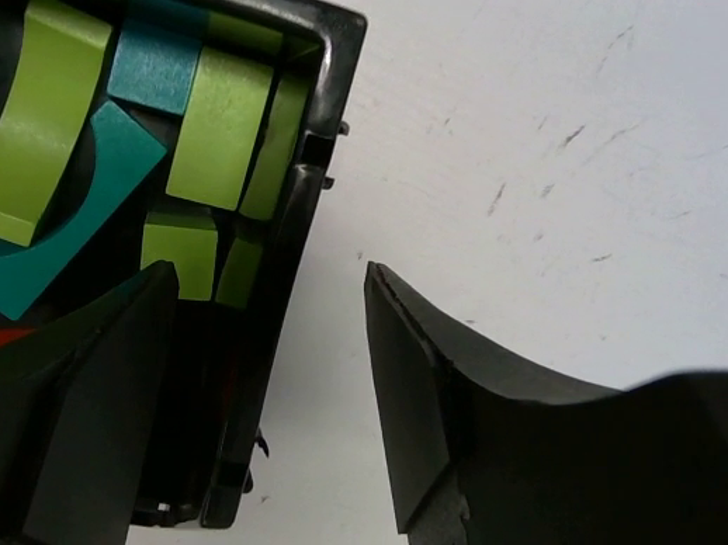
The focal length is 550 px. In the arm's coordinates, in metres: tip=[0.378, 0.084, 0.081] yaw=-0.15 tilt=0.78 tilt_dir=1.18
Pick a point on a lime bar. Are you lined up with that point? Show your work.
Lime bar: pixel (3, 200)
Going straight down, the gripper lands at: (269, 277)
Offset right in the picture ≈ -0.077 m
Offset up in the picture ≈ 0.019 m
Picture right, in the arm's axes = (cos(yaw), sin(yaw)) = (cos(-0.15), sin(-0.15)) = (0.989, -0.149)
Picture up, in the arm's axes = (-sin(yaw), cos(yaw)) = (0.149, 0.989)
Move = offset right × picture right + offset up × picture up = -0.077 × (0.989, -0.149) + 0.019 × (0.149, 0.989) = (-0.073, 0.030) m
New position = tip + move = (0.378, 0.084) + (-0.073, 0.030) = (0.305, 0.114) m
Length of the move = √((-0.073)² + 0.030²) = 0.079 m
Lined up (within 0.02 m)? 0.079 ≥ 0.02, so no
